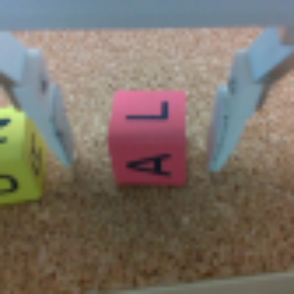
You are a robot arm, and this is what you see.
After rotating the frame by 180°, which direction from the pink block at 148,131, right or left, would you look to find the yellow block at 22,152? right
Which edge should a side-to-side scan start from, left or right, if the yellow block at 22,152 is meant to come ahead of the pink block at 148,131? left
